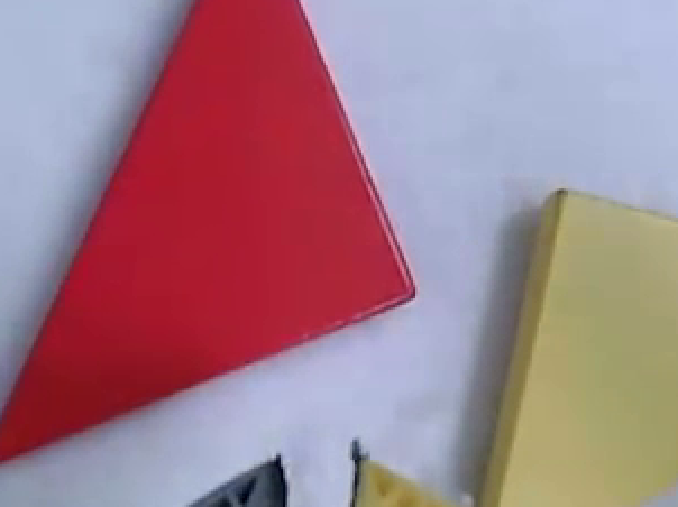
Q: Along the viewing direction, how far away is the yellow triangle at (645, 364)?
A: It's 0.154 m away.
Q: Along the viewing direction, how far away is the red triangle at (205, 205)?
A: It's 0.148 m away.
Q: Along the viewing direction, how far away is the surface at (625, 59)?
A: It's 0.170 m away.
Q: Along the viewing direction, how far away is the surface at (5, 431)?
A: It's 0.140 m away.
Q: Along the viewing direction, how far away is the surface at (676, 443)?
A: It's 0.153 m away.
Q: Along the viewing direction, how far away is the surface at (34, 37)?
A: It's 0.156 m away.
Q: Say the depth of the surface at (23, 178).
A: Somewhere near 0.153 m.
